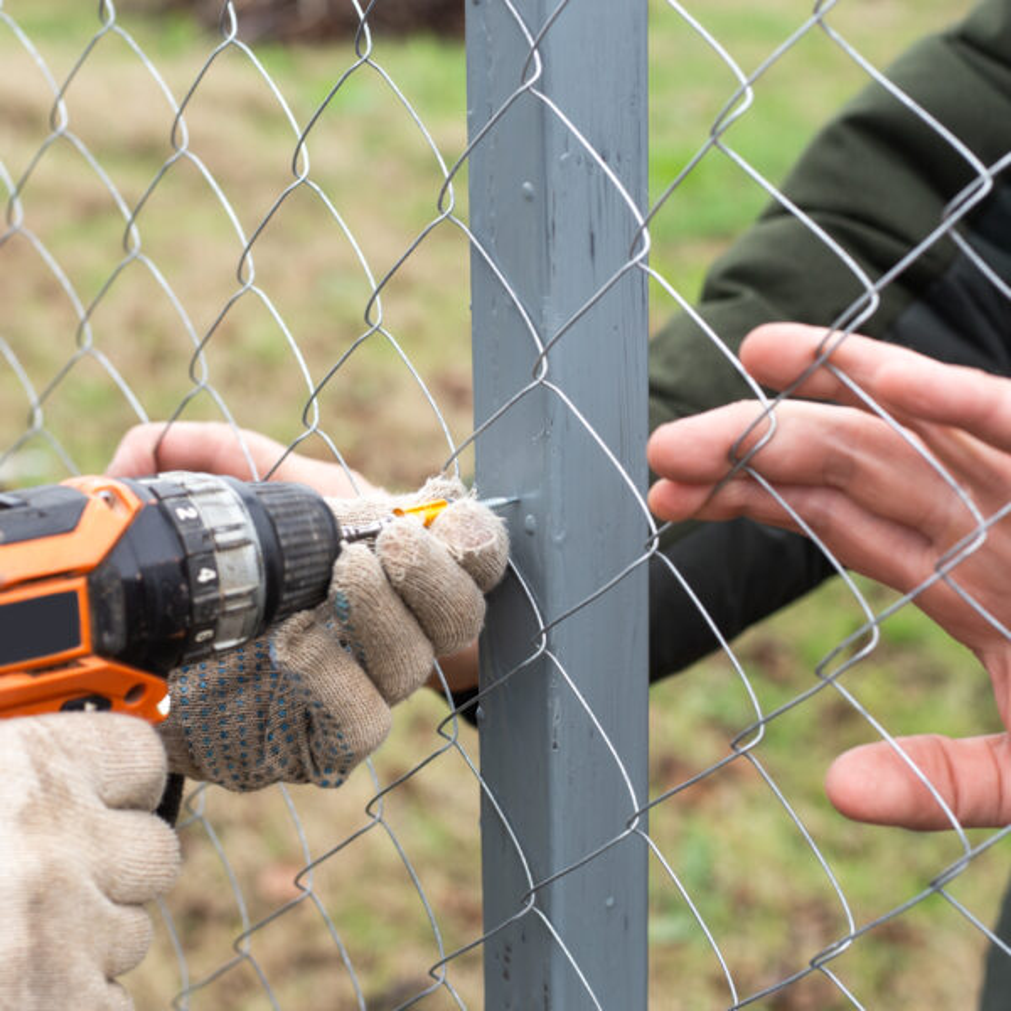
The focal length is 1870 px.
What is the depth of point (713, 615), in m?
0.754
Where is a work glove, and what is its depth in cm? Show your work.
Position in the image: (342, 651)
Endpoints: (197, 779), (494, 516)
Size in the image = sqrt((494 - 197)**2 + (779 - 516)**2) = 397 px
True size ~ 12.0 cm
Distance from the camera = focal length * true size / size in the image = 1870 * 12.0 / 397 = 56.5 cm
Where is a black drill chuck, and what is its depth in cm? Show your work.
Position in the image: (209, 567)
Endpoints: (93, 622), (329, 511)
Size in the image = sqrt((329 - 93)**2 + (622 - 511)**2) = 261 px
True size ~ 7.5 cm
Distance from the camera = focal length * true size / size in the image = 1870 * 7.5 / 261 = 53.7 cm
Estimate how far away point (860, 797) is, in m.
0.540
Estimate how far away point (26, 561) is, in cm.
51.0
